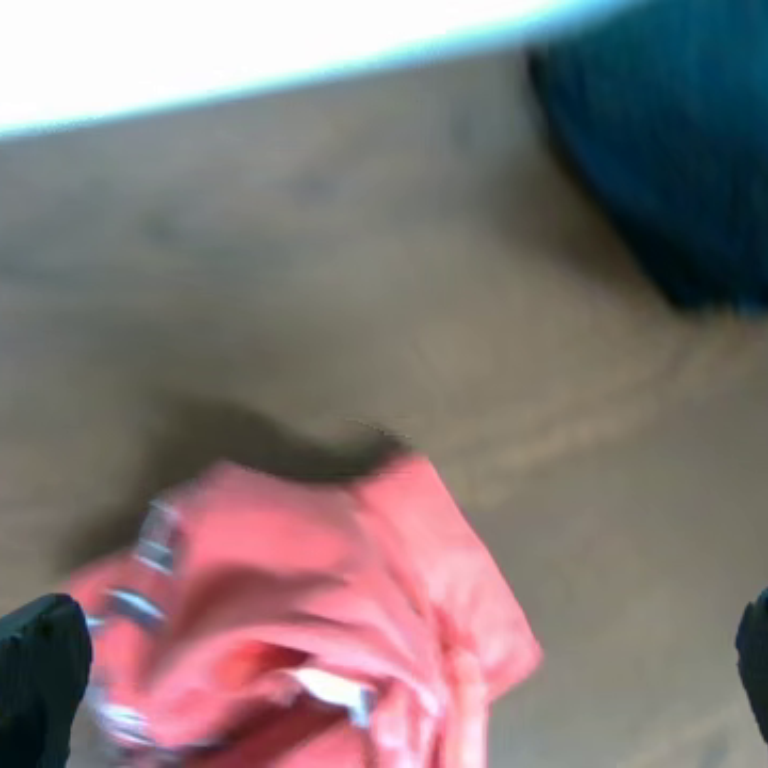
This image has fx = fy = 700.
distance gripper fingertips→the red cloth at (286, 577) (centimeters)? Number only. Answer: 18.9
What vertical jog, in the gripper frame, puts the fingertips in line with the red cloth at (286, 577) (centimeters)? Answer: down by 11.6
